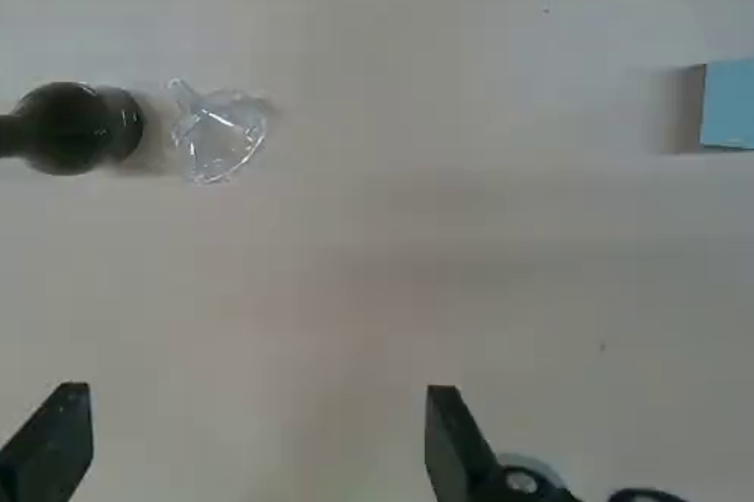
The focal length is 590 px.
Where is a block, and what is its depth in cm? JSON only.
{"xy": [741, 87], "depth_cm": 60.0}
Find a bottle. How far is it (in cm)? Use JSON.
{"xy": [67, 128], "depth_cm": 49.4}
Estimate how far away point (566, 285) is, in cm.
68.7
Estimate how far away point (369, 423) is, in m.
0.714
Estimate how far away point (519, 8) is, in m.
0.638
